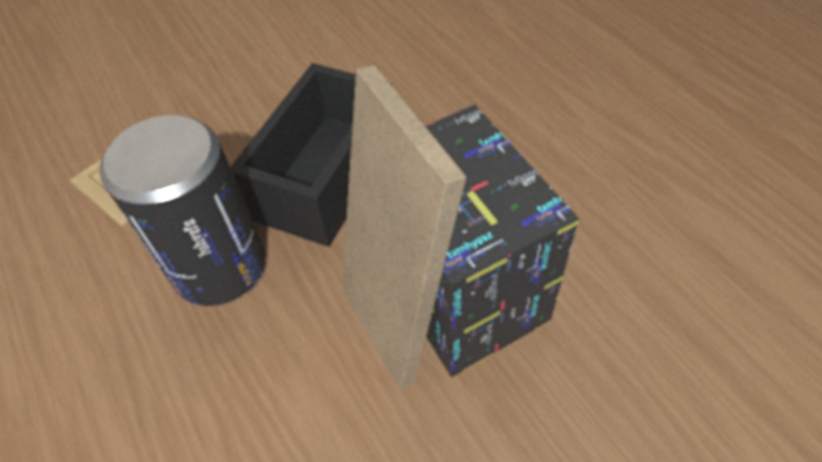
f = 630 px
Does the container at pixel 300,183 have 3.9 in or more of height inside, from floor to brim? No.
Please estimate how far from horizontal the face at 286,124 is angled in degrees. 89°.
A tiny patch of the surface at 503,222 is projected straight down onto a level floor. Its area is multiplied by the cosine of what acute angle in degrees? 0°.
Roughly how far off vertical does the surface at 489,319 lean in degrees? 0°.
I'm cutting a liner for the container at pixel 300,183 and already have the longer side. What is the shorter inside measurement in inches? 2.1 in.
